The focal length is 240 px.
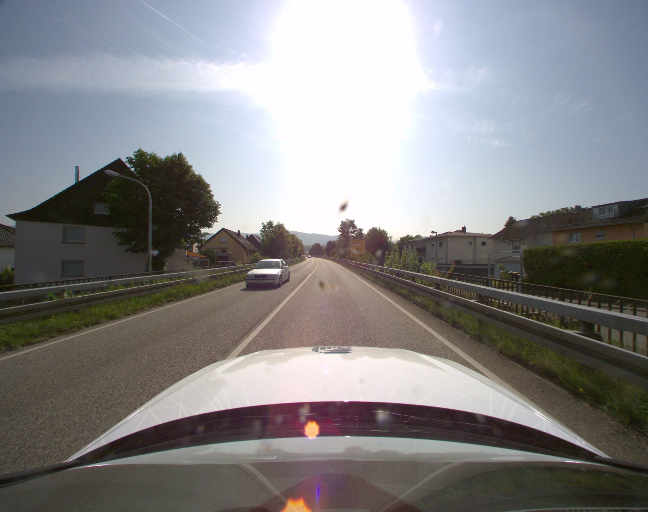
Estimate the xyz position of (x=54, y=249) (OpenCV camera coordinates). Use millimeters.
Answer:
(-23487, -391, 20762)

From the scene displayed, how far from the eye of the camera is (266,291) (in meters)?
10.9

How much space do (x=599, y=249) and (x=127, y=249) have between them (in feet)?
122

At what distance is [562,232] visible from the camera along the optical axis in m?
30.7

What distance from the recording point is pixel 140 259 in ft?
81.7

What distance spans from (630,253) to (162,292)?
22033mm

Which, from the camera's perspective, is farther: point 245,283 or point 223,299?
point 245,283

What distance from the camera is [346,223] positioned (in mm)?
57059

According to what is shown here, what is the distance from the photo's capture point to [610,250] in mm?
13439

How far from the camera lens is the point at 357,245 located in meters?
39.7

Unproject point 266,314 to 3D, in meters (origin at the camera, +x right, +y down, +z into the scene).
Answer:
(-1.63, 1.55, 6.40)

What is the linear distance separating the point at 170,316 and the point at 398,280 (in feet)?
25.6

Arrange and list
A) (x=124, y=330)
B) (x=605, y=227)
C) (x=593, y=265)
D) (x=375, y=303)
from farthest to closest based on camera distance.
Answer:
(x=605, y=227) > (x=593, y=265) > (x=375, y=303) > (x=124, y=330)

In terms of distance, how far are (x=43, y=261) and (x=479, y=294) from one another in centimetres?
3105

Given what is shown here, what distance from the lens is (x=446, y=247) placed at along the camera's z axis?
52.1 metres

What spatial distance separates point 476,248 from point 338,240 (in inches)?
1280

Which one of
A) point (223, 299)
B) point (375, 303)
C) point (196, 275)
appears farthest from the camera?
point (196, 275)

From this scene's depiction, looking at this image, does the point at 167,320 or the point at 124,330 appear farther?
the point at 167,320

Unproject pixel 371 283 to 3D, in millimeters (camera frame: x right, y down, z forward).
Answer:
(2375, 1582, 13495)

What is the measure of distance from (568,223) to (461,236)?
20.5 meters

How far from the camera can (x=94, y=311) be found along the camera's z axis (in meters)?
5.94

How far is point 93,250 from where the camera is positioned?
22.5m

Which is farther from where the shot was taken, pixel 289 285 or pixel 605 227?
pixel 605 227
